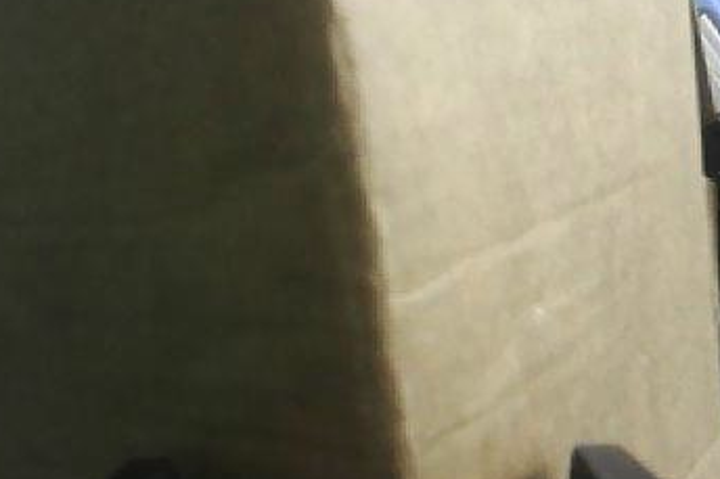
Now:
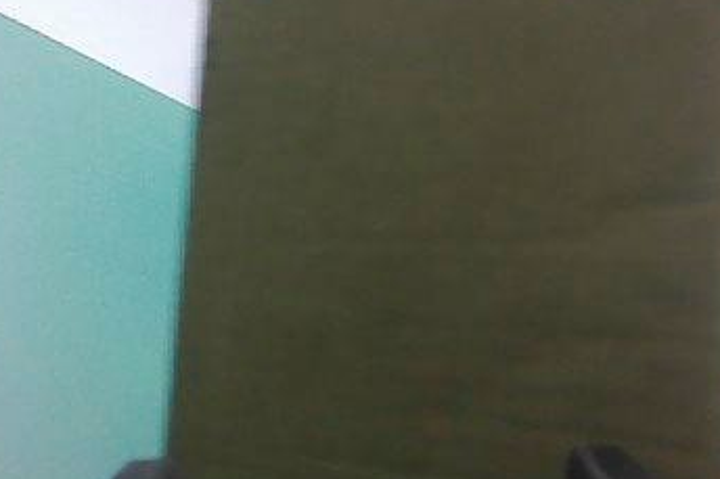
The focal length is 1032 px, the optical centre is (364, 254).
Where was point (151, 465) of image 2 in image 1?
on the gripper
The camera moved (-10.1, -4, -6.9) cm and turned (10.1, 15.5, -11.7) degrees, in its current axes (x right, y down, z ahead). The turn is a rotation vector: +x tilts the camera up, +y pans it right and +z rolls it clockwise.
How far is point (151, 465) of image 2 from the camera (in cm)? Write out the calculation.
Same point in image 1: it moves with the camera, so can't triangulate
Depth ≈ 11.4 cm
